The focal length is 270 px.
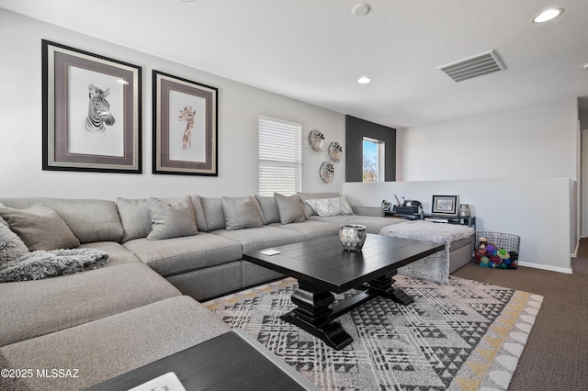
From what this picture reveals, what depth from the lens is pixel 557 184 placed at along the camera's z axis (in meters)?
3.29

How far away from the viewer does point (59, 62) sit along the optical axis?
2490 mm

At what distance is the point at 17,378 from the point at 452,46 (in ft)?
12.1

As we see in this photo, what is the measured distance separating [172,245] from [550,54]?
14.0 feet

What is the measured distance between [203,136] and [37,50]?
5.29ft

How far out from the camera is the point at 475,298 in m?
2.38

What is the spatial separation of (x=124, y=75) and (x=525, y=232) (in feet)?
16.8

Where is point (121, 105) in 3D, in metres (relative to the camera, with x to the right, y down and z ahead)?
(-1.79, -0.94, 2.83)

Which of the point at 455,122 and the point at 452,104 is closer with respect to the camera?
the point at 452,104

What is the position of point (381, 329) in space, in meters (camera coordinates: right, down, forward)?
(0.60, 0.92, 1.87)

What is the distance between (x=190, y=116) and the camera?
10.9 ft

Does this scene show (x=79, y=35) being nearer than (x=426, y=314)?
No

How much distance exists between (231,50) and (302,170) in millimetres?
2241

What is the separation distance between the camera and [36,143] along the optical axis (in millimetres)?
2414

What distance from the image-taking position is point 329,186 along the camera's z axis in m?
5.12

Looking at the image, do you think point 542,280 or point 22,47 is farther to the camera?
point 542,280

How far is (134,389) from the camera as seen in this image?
0.54m

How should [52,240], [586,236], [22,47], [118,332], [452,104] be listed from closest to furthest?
[118,332]
[52,240]
[22,47]
[452,104]
[586,236]

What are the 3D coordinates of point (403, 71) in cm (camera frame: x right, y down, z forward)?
(136, -154, 336)

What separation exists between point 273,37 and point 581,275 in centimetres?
420

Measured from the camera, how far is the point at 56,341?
895mm

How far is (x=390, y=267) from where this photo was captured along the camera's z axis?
176 centimetres

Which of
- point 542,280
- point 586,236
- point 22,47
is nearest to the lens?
point 22,47
